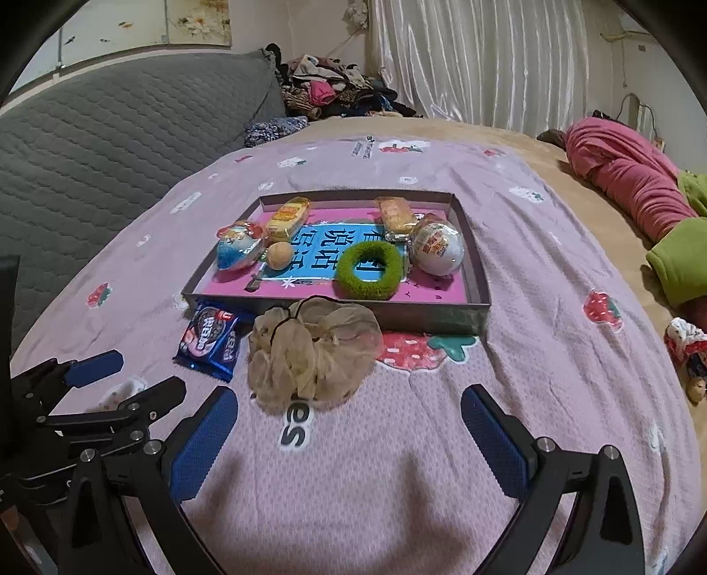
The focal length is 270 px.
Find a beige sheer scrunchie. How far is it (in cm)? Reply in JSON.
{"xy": [315, 350], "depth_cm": 16.9}
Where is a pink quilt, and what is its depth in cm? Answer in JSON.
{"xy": [386, 486], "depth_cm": 13.5}
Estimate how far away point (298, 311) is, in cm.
19.2
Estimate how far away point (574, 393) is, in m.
0.154
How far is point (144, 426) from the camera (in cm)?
9.9
